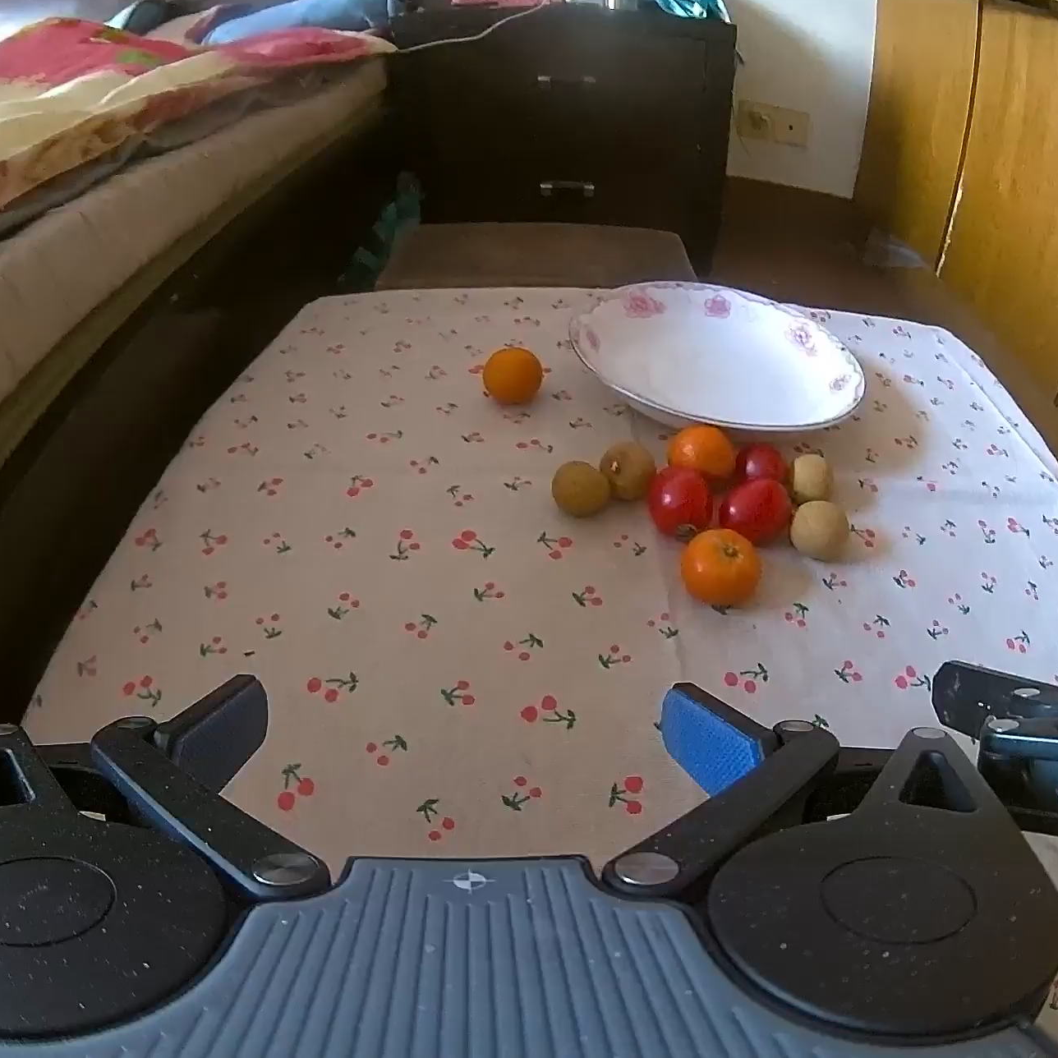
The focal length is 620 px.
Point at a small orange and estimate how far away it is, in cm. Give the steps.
Location: (513, 374)
Edges: (482, 375), (542, 375)
Span in pixels = 542 - 482 = 60 px
Physical span: about 3.4 cm
Depth = focal length * physical span / span in pixels = 620 * 3.4 / 60 = 35.1 cm
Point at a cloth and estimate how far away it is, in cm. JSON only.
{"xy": [463, 655], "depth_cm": 23.2}
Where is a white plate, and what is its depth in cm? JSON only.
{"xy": [687, 351], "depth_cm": 37.2}
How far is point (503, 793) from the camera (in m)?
0.193
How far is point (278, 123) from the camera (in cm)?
46.2
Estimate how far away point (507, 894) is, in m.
0.057
